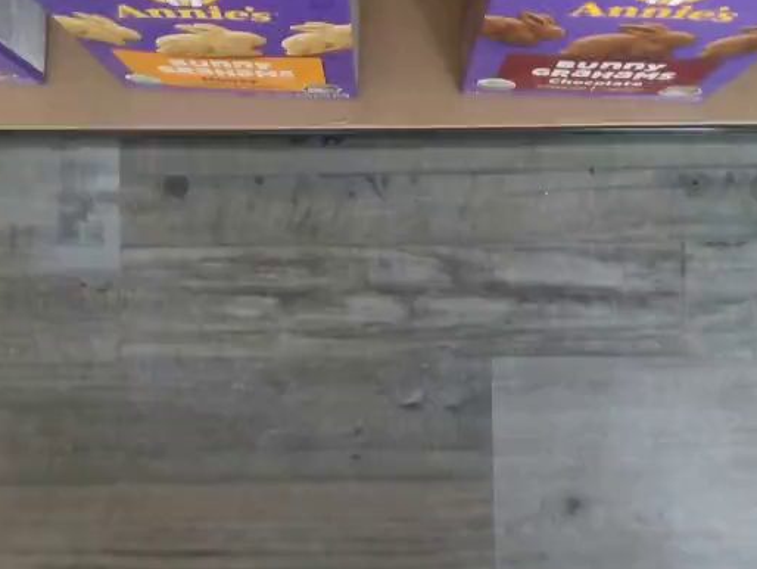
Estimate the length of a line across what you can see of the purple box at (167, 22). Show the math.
Real size ≈ 13.5 cm
Edges: (61, 22), (355, 22)
Size in pixels = 355 − 61 = 294 px
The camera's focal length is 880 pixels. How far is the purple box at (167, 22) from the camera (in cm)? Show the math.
Depth = focal length × real size ÷ size in pixels = 880 × 13.5 ÷ 294 = 40.4 cm
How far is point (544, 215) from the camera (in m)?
0.585
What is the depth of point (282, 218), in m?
0.593
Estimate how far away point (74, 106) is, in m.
0.531
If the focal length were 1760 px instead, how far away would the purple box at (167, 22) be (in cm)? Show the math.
Depth = focal length × real size ÷ size in pixels = 1760 × 13.5 ÷ 294 = 80.8 cm
